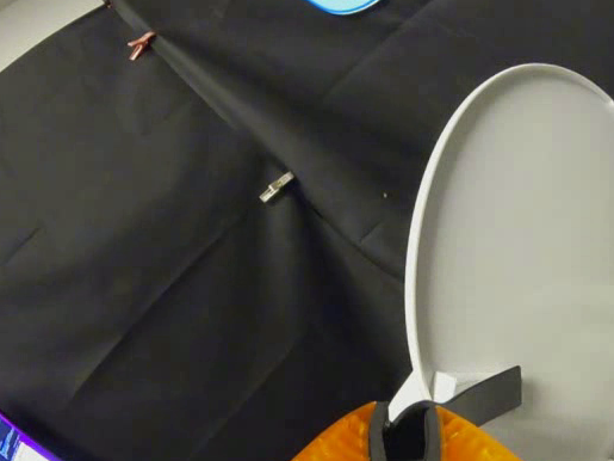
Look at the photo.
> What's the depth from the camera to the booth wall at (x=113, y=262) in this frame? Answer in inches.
Approx. 36.8 inches
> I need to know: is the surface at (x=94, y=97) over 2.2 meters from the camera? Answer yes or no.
No
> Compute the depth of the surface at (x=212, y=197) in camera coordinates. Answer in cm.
Approx. 108.1 centimeters
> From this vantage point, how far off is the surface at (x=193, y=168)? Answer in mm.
Approx. 1084 millimeters
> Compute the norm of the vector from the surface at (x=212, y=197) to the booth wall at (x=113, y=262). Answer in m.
Approx. 0.341 meters
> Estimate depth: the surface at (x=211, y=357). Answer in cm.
Approx. 97.4 centimeters
